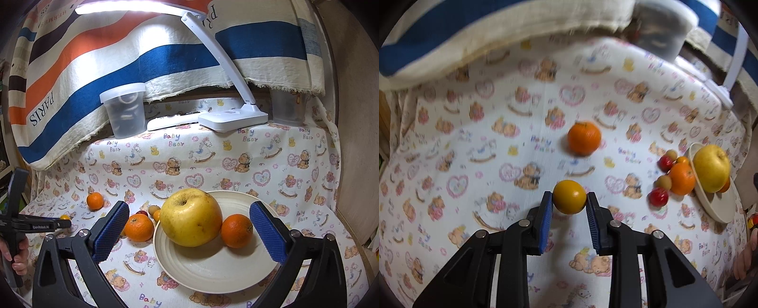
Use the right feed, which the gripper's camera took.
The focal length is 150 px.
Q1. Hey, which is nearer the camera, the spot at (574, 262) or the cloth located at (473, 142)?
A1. the spot at (574, 262)

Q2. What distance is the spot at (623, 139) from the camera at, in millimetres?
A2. 224 mm

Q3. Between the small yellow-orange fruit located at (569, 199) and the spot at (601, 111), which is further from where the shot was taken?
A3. the spot at (601, 111)

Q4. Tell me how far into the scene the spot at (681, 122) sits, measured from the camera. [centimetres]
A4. 20.3 cm

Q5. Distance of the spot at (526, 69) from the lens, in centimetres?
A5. 16.1 cm

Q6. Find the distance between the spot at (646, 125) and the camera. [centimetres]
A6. 21.7 cm

